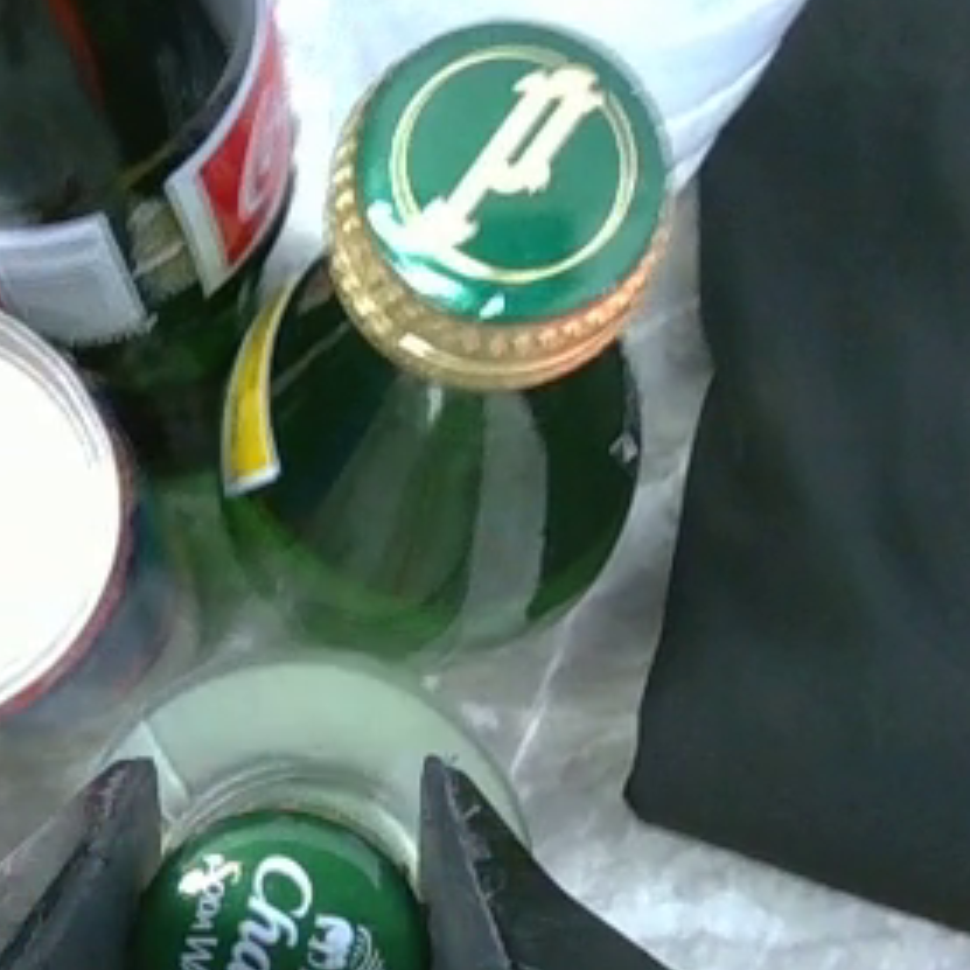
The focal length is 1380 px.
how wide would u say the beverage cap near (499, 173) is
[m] Roughly 0.027 meters
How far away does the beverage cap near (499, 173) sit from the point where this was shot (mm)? Roughly 107 millimeters
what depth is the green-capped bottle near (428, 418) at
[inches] Roughly 6.0 inches
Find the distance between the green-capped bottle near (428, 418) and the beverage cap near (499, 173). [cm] Roughly 4.6 centimeters
